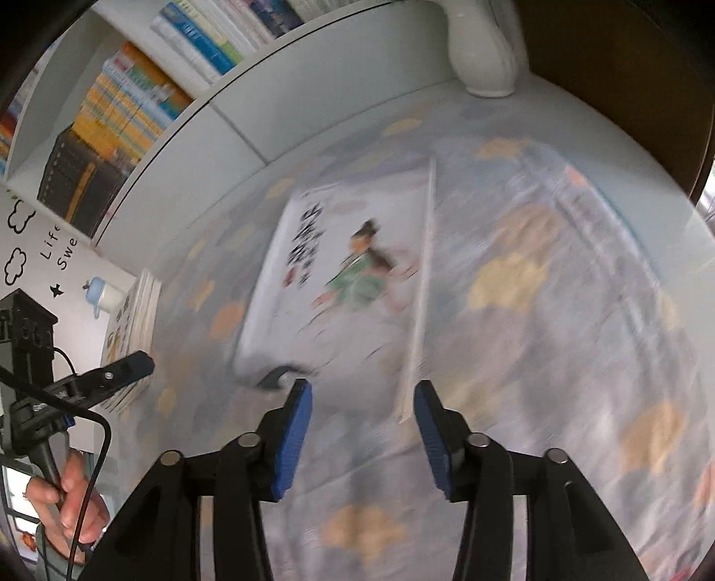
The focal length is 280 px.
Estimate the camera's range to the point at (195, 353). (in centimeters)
around 27.3cm

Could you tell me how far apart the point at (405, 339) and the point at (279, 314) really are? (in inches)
around 4.5in

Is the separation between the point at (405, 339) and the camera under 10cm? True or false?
false

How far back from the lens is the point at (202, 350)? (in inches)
around 10.6in

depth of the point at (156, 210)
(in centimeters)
around 42.3cm

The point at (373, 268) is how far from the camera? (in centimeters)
around 20.2cm

